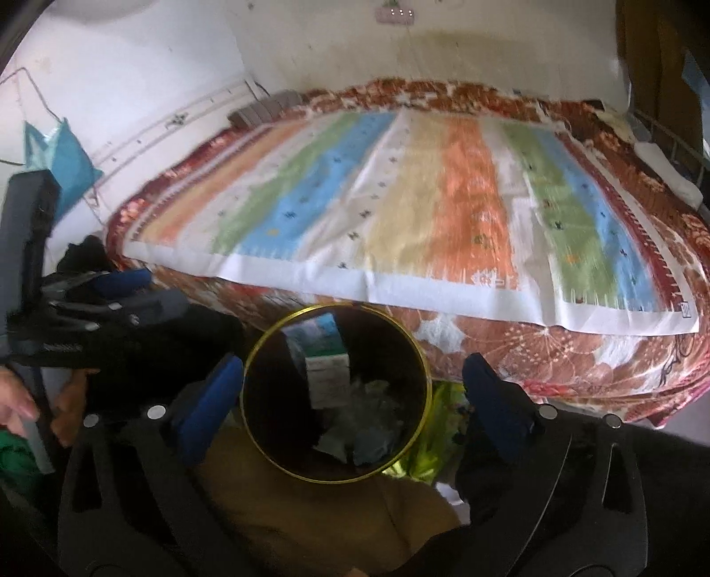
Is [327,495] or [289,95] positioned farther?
[289,95]

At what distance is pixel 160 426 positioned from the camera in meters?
0.063

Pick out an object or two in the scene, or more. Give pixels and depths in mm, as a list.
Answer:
- crumpled blue face mask (372,448): 382 mm

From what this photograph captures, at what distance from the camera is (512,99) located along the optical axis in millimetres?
824

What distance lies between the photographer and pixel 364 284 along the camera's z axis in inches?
14.14

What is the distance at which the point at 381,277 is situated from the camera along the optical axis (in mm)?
354

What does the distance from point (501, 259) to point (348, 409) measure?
344 millimetres

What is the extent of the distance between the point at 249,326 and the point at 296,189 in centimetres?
31.5

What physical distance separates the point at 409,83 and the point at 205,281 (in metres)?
1.255

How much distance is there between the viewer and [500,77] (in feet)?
2.821

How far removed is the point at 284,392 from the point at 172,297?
325mm

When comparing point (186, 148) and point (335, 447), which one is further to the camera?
point (186, 148)

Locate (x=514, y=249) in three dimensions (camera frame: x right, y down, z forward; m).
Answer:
(0.234, -0.045, 0.342)

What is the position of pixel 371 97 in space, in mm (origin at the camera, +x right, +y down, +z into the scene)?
(88, -849, 1060)

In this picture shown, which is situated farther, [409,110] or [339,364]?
[409,110]

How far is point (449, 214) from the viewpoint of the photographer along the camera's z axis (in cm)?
41.3

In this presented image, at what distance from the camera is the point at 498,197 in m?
0.434

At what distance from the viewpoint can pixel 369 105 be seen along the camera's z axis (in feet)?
3.283
